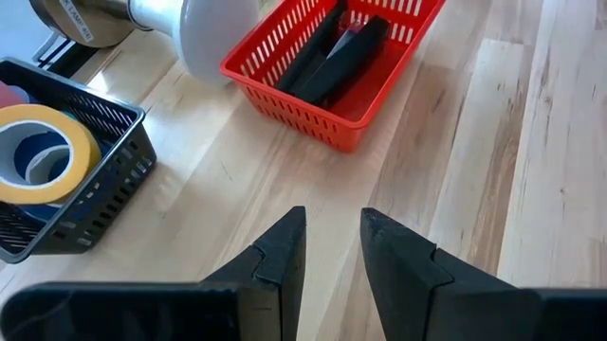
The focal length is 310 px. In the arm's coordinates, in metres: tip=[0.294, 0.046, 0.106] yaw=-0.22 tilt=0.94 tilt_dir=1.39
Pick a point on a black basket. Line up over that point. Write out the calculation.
Black basket: pixel (115, 180)
Where the gripper would land: (332, 292)
Offset right in the picture ~ -0.147 m
Offset up in the picture ~ 0.069 m
Picture right, in the arm's axes = (cos(yaw), sin(yaw)) = (cos(-0.22), sin(-0.22)) = (0.976, -0.218)
Picture up, in the arm's axes = (-sin(yaw), cos(yaw)) = (0.218, 0.976)
Move = offset right * picture right + offset up * picture up = -0.147 * (0.976, -0.218) + 0.069 * (0.218, 0.976) = (-0.128, 0.099) m
Target = tip + move = (0.294, 0.046) + (-0.128, 0.099) = (0.166, 0.145) m
Length of the move = sqrt((-0.128)**2 + 0.099**2) = 0.162 m
Already lined up (within 0.02 m)? 0.162 >= 0.02, so no
